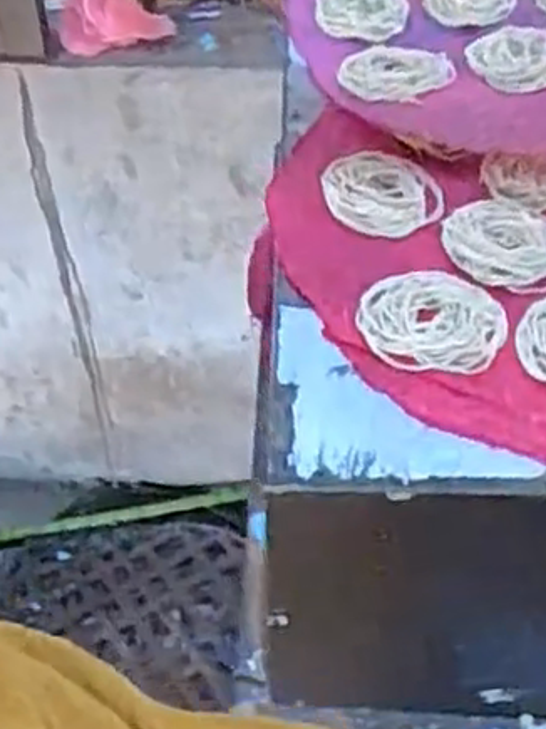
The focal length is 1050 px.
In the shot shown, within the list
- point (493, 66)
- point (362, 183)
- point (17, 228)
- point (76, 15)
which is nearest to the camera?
point (362, 183)

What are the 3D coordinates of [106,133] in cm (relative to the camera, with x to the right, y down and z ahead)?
(-19.0, -26.3, 118.0)

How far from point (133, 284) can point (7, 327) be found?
0.199 m

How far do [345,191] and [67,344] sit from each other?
0.893 meters

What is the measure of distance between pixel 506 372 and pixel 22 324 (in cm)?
100.1

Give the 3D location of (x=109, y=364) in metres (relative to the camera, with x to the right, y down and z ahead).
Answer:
(-0.231, 0.000, 1.472)

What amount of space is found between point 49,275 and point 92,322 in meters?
0.094

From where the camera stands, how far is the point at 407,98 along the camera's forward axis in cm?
67.7

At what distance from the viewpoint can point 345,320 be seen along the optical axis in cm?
54.9

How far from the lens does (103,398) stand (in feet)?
5.051

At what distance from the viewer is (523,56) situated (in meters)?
0.705

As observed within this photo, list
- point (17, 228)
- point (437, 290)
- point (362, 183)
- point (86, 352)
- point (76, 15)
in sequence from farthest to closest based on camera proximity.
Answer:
point (86, 352) → point (17, 228) → point (76, 15) → point (362, 183) → point (437, 290)

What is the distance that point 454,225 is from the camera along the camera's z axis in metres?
0.600

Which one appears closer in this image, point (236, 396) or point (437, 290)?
point (437, 290)

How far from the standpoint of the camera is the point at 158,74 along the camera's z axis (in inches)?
44.36

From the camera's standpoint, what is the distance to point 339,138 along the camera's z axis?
65.7 centimetres

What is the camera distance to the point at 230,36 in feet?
3.790

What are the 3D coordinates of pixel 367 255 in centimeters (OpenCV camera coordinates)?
(5.2, -6.1, 58.5)

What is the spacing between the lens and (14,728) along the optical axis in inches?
9.45

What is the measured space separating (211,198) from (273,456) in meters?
0.815

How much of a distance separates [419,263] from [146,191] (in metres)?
0.722

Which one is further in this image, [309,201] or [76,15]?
[76,15]
